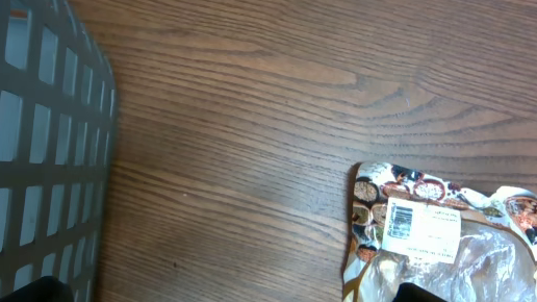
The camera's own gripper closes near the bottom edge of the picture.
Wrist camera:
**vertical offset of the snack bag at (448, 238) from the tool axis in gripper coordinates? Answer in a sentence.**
In gripper coordinates, the vertical correction needed to align with the snack bag at (448, 238) is 0.074 m down.

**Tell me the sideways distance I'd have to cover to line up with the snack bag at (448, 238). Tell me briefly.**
Something like 0.160 m to the right.

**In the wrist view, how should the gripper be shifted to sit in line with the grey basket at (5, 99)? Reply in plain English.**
0.087 m to the left and 0.042 m up to line up with the grey basket at (5, 99).

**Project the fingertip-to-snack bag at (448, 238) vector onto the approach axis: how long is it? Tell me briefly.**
0.129 m ahead.

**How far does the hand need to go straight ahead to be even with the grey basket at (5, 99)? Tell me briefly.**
Approximately 0.061 m.

